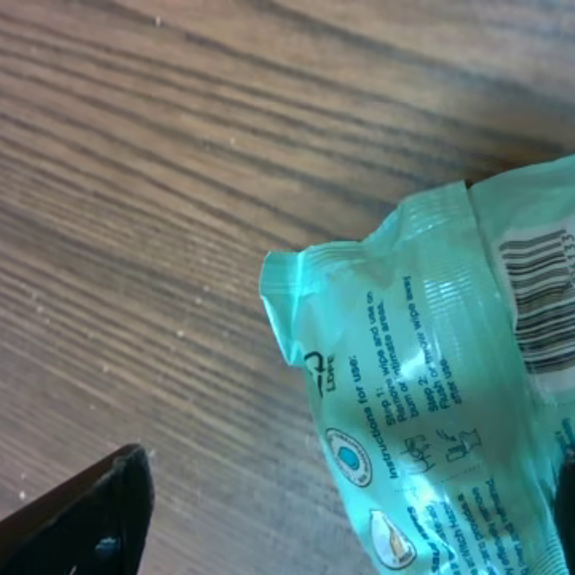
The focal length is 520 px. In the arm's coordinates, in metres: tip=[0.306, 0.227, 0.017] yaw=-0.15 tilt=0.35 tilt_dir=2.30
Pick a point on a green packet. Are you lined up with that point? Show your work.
Green packet: at (475, 328)
Spot straight below the gripper: (350, 475)
Offset right in the picture: about 0.021 m
Offset up in the picture: about 0.029 m
Picture right, in the arm's axes = (cos(yaw), sin(yaw)) = (cos(-0.15), sin(-0.15)) = (0.989, -0.149)
Picture up, in the arm's axes = (-sin(yaw), cos(yaw)) = (0.149, 0.989)
Move = offset right * picture right + offset up * picture up = 0.021 * (0.989, -0.149) + 0.029 * (0.149, 0.989) = (0.025, 0.026) m
New position = tip + move = (0.306, 0.227) + (0.025, 0.026) = (0.331, 0.253) m
Distance to move = sqrt(0.025^2 + 0.026^2) = 0.036 m
Lined up (within 0.02 m)? 0.036 >= 0.02, so no
